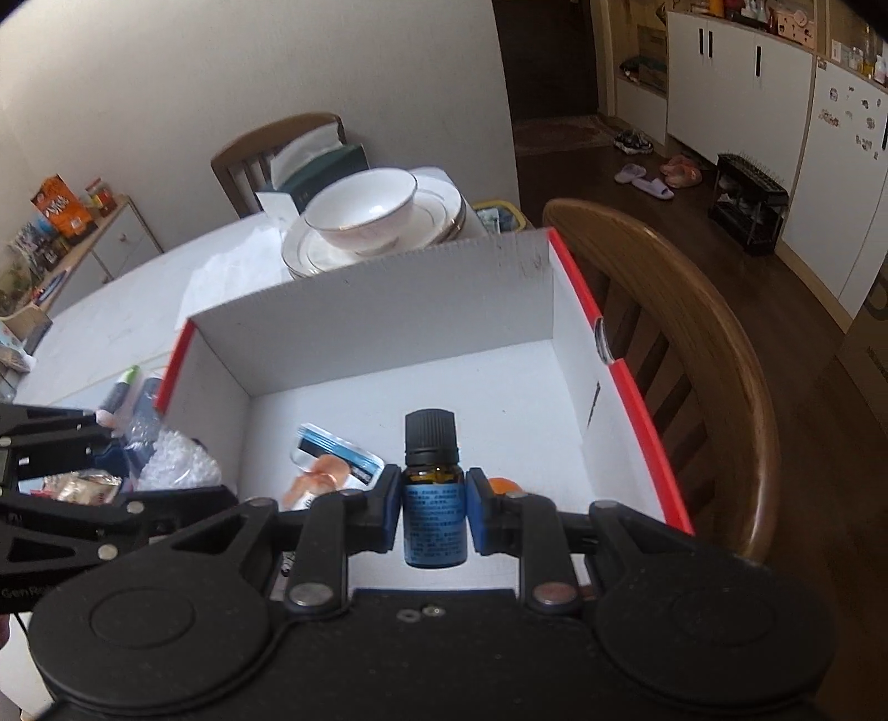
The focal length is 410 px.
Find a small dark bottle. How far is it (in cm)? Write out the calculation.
Pixel: (433, 476)
Endpoints: (430, 408), (436, 567)
Apparent size = √((436 − 430)² + (567 − 408)²) = 159 px
Actual size ≈ 5.7 cm
Distance = focal length × actual size ÷ apparent size = 410 × 5.7 ÷ 159 = 14.7 cm
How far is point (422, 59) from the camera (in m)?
0.93
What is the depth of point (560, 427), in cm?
28.6
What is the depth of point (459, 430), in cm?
30.1
